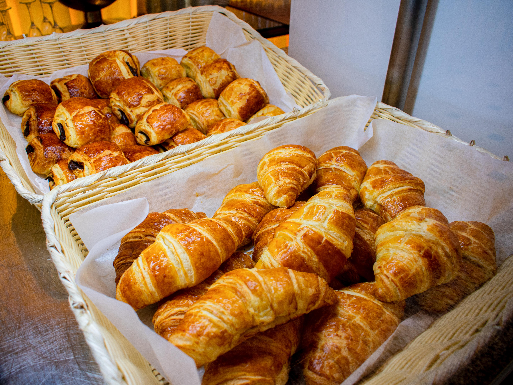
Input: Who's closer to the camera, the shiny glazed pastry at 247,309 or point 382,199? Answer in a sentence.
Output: Checking the shiny glazed pastry at 247,309 against point 382,199, the one with less depth is the shiny glazed pastry at 247,309.
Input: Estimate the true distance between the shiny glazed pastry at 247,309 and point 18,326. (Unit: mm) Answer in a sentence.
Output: The Euclidean distance from the shiny glazed pastry at 247,309 to point 18,326 measures 226 millimetres.
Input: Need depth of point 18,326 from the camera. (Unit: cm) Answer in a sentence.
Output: The camera sees point 18,326 at a depth of 37.7 centimetres.
